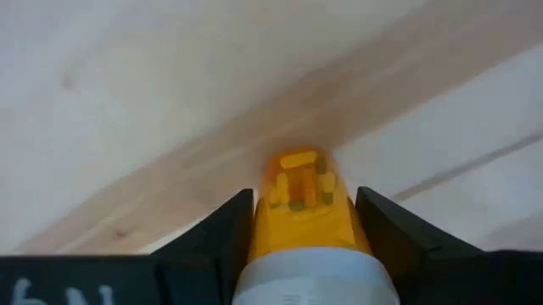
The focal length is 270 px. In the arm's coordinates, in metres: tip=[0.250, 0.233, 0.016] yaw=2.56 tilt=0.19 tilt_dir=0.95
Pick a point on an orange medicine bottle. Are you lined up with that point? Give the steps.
Orange medicine bottle: at (299, 191)
Going straight down, the gripper lands at: (296, 161)
Error right in the picture ≈ -0.002 m
Error up in the picture ≈ 0.014 m (measured in the arm's xy plane; from this camera angle, the point appears below the landing spot)
Picture right, in the arm's axes = (cos(yaw), sin(yaw)) = (cos(2.56), sin(2.56)) = (-0.836, 0.549)
Picture up, in the arm's axes = (-sin(yaw), cos(yaw)) = (-0.549, -0.836)
Move = error right × picture right + error up × picture up = -0.002 × (-0.836, 0.549) + 0.014 × (-0.549, -0.836) = (-0.006, -0.013) m
Target = tip + move = (0.250, 0.233) + (-0.006, -0.013) = (0.244, 0.220) m
Length of the move = √((-0.006)² + (-0.013)²) = 0.014 m
Lined up (within 0.02 m)? 0.014 < 0.02, so yes
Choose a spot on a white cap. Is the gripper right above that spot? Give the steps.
White cap: at (316, 278)
Going straight down, the gripper lands at: (296, 161)
Error right in the picture ≈ -0.001 m
Error up in the picture ≈ 0.017 m (measured in the arm's xy plane; from this camera angle, the point appears below the landing spot)
Picture right, in the arm's axes = (cos(yaw), sin(yaw)) = (cos(2.56), sin(2.56)) = (-0.836, 0.549)
Picture up, in the arm's axes = (-sin(yaw), cos(yaw)) = (-0.549, -0.836)
Move = error right × picture right + error up × picture up = -0.001 × (-0.836, 0.549) + 0.017 × (-0.549, -0.836) = (-0.008, -0.015) m
Target = tip + move = (0.250, 0.233) + (-0.008, -0.015) = (0.242, 0.218) m
Length of the move = √((-0.008)² + (-0.015)²) = 0.017 m
Lined up (within 0.02 m)? 0.017 < 0.02, so yes
